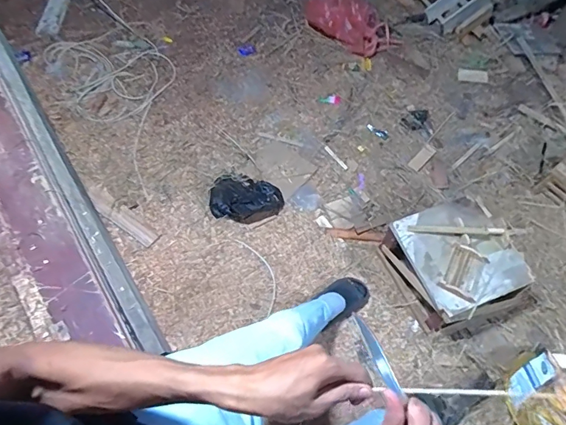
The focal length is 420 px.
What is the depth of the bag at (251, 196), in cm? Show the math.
Edges: (209, 190), (284, 206)
Real size ≈ 25.3 cm
Size in the image = sqrt((284 - 209)^2 + (206 - 190)^2) = 77 px
Depth = focal length * real size / size in the image = 420 * 25.3 / 77 = 138.0 cm
